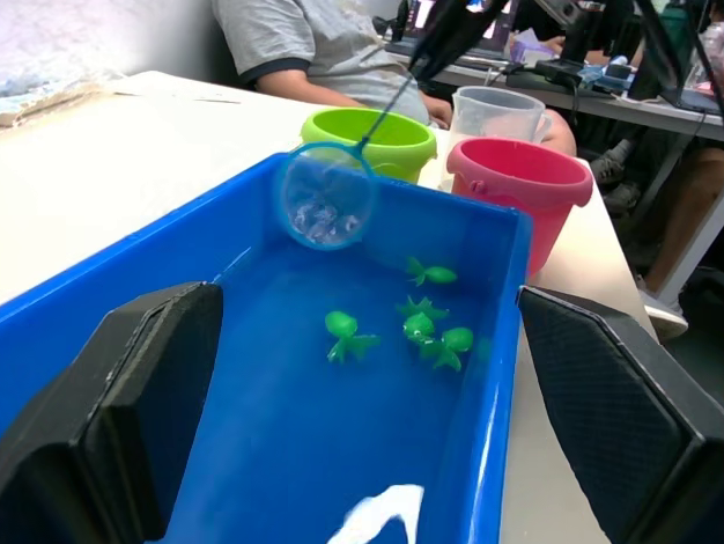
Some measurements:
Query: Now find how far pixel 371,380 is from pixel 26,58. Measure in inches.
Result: 26 inches
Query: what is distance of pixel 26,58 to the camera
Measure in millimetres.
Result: 590 millimetres
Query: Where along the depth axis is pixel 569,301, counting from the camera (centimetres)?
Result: 8 centimetres
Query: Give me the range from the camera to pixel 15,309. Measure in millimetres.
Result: 171 millimetres
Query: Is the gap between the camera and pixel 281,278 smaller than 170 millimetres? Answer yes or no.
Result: no
